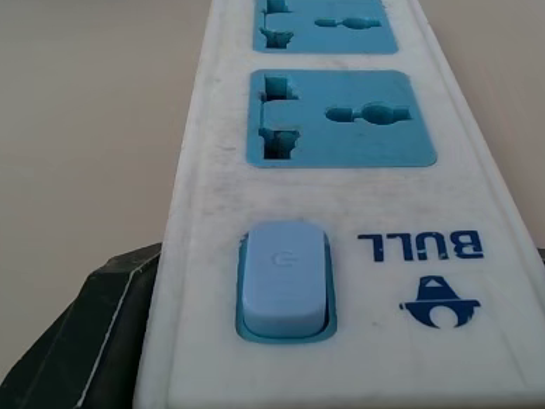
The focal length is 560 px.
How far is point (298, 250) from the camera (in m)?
0.07
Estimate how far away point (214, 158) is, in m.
0.09
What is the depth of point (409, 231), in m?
0.08
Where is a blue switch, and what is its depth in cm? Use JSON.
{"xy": [285, 295], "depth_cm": 6.7}
